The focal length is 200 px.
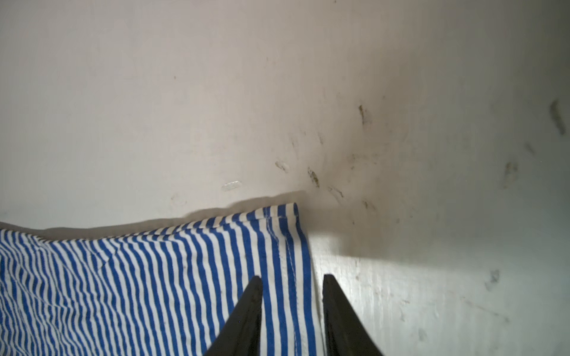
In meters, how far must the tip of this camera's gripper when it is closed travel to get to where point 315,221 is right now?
0.03

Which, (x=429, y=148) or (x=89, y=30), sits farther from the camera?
(x=89, y=30)

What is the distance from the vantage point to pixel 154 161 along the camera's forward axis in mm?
130

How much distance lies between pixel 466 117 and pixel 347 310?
0.09 metres

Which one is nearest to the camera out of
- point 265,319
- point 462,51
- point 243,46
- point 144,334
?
point 462,51

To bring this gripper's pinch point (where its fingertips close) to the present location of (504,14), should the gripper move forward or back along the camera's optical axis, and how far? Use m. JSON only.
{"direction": "back", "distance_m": 0.018}

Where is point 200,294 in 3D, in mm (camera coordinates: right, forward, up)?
(-62, 137, -79)

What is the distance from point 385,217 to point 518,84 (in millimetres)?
72

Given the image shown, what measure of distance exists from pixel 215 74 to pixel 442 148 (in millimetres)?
118

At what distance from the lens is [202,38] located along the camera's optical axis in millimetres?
109

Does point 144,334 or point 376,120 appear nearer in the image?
point 376,120

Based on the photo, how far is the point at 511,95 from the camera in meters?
0.08

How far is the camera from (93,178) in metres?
0.15

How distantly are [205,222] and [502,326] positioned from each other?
0.530ft

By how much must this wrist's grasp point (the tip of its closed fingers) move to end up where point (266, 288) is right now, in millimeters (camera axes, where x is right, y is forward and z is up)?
(-14, 29, -16)

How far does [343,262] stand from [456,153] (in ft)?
0.24

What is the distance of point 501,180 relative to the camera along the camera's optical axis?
0.09 metres

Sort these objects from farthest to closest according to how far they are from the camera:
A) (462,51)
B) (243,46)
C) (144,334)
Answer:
(144,334) → (243,46) → (462,51)

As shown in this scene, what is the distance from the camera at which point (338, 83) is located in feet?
0.31

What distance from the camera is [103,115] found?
13.4 cm

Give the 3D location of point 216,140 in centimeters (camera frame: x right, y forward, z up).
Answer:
(-4.3, 11.6, 1.8)

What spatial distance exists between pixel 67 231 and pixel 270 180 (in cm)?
18.4

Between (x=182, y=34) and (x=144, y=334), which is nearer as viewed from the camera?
(x=182, y=34)

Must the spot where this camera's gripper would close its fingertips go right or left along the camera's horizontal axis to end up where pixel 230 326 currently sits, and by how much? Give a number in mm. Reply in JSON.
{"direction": "left", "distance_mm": 18}

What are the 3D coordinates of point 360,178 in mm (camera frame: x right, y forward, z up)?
(35, 99, -2)

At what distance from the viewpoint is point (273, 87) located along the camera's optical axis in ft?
0.34

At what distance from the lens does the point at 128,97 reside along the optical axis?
0.13 metres
